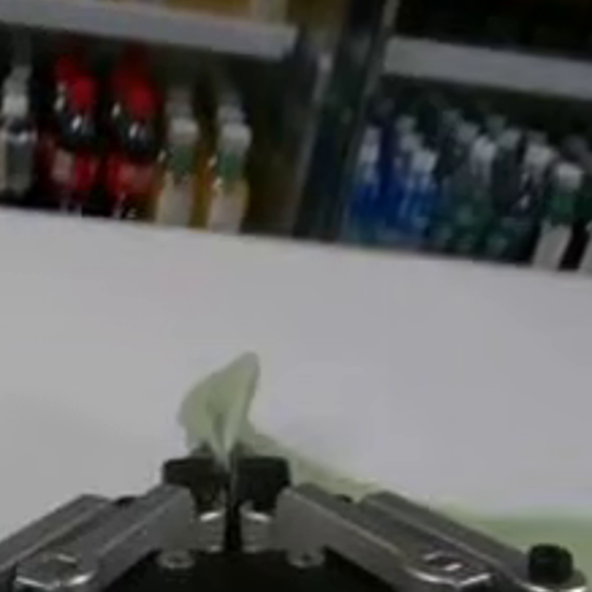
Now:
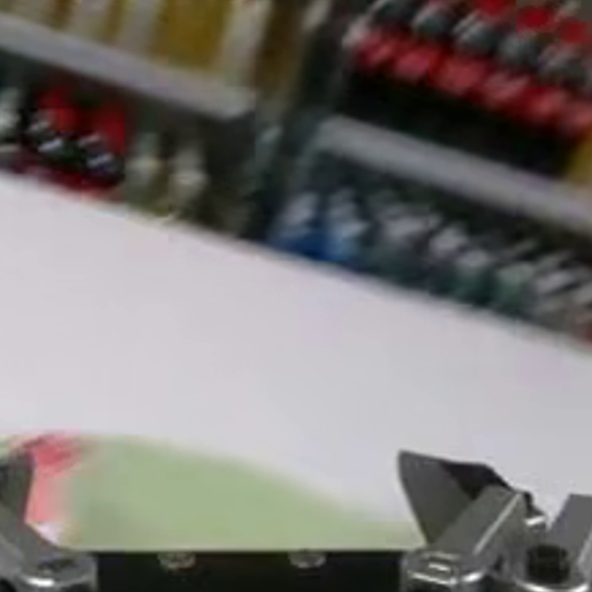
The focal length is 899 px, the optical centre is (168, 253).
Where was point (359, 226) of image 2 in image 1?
[432, 157]
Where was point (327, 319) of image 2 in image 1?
[503, 346]
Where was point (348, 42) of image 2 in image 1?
out of view
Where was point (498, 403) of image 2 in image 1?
out of view
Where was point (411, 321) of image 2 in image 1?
out of view
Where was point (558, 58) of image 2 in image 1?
out of view
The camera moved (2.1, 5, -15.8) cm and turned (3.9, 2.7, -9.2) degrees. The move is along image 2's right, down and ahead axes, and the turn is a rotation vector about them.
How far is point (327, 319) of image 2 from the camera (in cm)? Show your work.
Match in image 1: (503, 346)
Lens distortion: small
Without the rotation = (503, 346) rotated by (-3.9, -2.7, 9.2) degrees = (435, 455)
Shift in y = 455 − 319 = 136 px
Pixels from centre = 455 − 253 = 202 px
Depth = (focal length × move down − pixels from centre × move ahead) ÷ shift = (899 × 5 − 202 × (-15.8)) ÷ 136 = (4495 − (-3191.6)) ÷ 136 = 7686.6 ÷ 136 = 56.5 cm
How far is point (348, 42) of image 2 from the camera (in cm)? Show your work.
Match in image 1: out of view, so can't triangulate
Depth ≈ 119.1 cm
